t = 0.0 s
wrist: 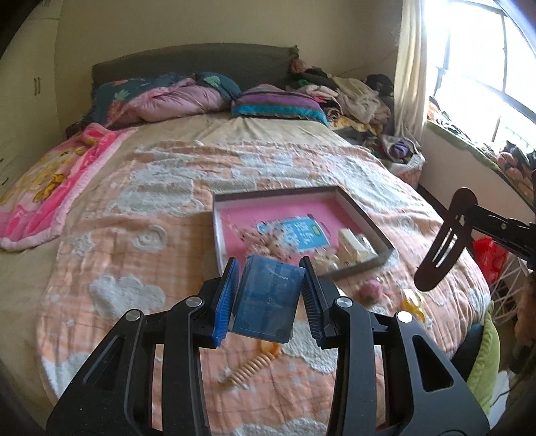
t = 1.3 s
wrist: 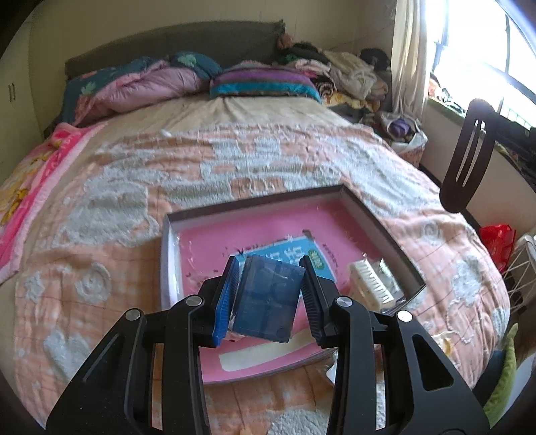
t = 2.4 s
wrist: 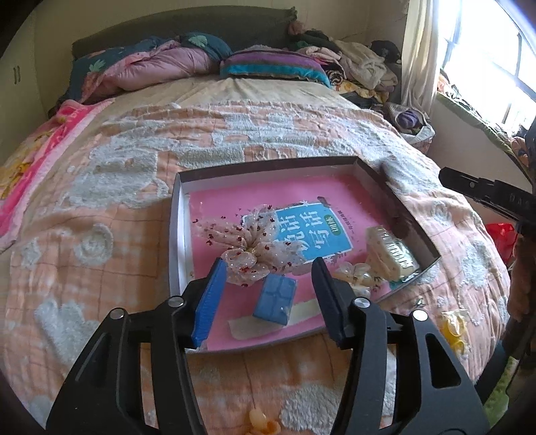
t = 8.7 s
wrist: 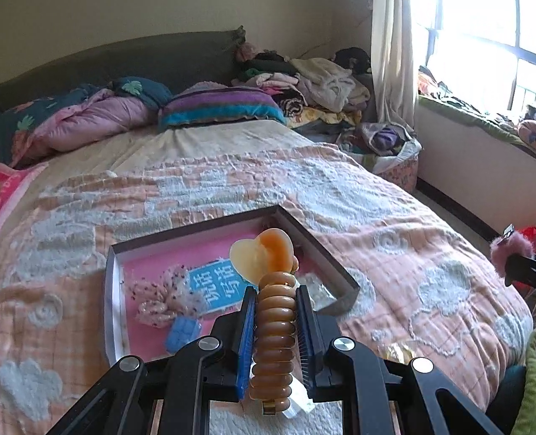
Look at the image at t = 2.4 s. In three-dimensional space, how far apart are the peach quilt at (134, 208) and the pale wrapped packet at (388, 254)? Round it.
About 33 cm, straight-line.

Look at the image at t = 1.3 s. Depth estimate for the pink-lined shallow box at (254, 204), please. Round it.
Approximately 31 cm.

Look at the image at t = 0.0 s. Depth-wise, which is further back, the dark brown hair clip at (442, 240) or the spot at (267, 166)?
I'd go with the spot at (267, 166).

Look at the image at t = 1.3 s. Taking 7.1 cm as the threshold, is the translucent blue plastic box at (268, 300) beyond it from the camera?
yes

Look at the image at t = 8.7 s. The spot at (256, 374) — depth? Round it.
That's 9 cm.

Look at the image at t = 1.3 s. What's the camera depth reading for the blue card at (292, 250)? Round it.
Approximately 28 cm.

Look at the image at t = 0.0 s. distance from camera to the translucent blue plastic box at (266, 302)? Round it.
Depth: 9 cm.

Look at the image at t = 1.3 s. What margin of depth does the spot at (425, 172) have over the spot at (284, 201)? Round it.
Roughly 107 cm farther from the camera.

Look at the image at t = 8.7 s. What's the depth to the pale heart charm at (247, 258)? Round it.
13 cm or so.

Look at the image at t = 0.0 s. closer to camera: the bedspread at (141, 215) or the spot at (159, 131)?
The bedspread at (141, 215), I think.

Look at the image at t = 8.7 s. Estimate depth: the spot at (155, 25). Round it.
152 cm.

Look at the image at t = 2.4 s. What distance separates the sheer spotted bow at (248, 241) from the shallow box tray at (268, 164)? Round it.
Straight line: 14 cm.

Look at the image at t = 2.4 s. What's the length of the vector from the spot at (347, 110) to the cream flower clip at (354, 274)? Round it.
Roughly 61 cm.

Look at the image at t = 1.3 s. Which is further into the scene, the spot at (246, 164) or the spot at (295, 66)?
the spot at (295, 66)

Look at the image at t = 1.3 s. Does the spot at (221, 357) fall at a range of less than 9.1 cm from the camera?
no

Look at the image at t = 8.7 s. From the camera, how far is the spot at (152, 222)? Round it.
Its depth is about 46 cm.

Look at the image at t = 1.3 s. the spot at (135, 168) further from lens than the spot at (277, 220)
yes

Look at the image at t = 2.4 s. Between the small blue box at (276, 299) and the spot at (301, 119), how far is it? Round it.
It comes to 49 cm.

